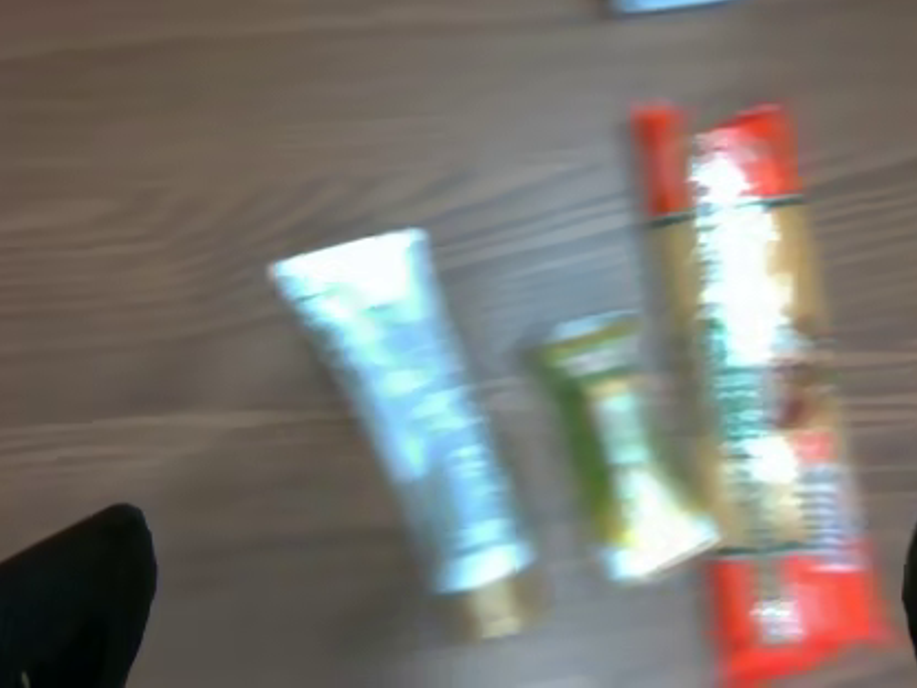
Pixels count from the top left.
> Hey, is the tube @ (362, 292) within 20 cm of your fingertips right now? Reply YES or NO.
NO.
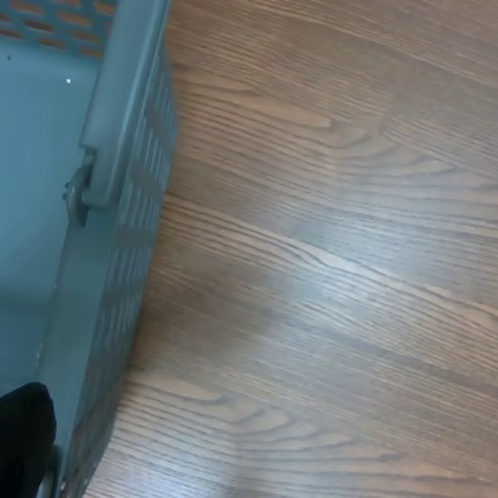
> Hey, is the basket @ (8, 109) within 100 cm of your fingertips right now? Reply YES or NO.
YES.
